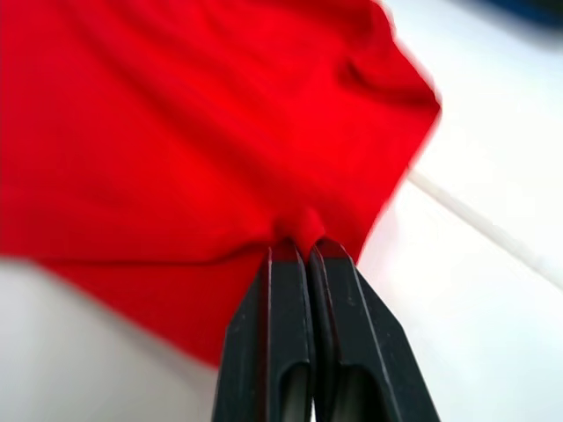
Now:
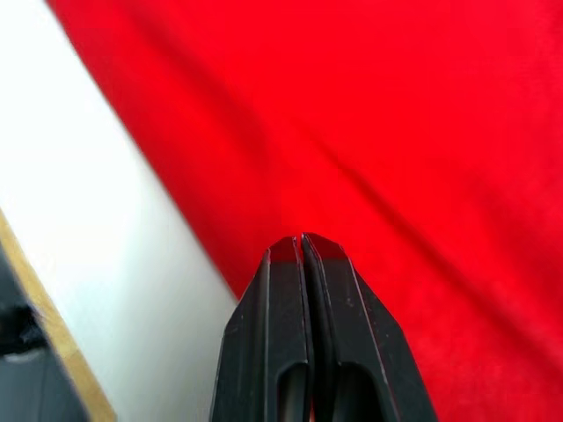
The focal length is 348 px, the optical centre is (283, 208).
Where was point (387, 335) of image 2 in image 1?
on the gripper
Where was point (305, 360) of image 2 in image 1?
on the gripper
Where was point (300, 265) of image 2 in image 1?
on the gripper
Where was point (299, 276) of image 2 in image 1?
on the gripper
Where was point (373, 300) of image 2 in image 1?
on the gripper
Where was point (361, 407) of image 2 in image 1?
on the gripper
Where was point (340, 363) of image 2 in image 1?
on the gripper
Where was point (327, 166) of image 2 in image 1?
out of view
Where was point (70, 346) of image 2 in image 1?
out of view
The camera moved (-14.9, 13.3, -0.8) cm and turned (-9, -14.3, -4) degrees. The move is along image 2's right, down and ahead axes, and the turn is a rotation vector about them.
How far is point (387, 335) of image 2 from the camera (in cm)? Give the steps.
Match in image 1: it moves with the camera, so can't triangulate
Depth ≈ 6.1 cm
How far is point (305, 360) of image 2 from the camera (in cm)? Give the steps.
Match in image 1: it moves with the camera, so can't triangulate
Depth ≈ 5.6 cm
